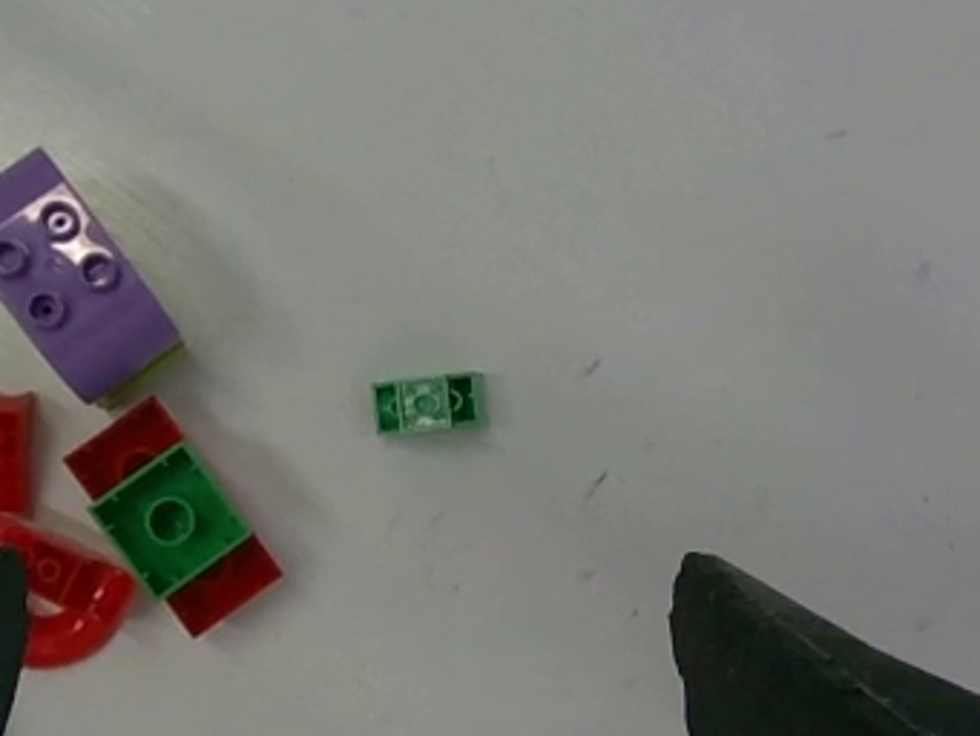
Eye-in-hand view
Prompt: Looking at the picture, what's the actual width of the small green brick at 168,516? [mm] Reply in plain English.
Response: From the image, the width of the small green brick at 168,516 is estimated at 31 millimeters.

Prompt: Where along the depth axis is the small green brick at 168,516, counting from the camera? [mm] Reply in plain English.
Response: The z-distance from the camera to the small green brick at 168,516 is 309 millimeters.

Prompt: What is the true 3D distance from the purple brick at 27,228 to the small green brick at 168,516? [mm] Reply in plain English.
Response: The actual distance between the purple brick at 27,228 and the small green brick at 168,516 is close to 84 millimeters.

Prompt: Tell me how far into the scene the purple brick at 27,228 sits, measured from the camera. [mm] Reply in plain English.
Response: The depth of the purple brick at 27,228 is 283 millimeters.

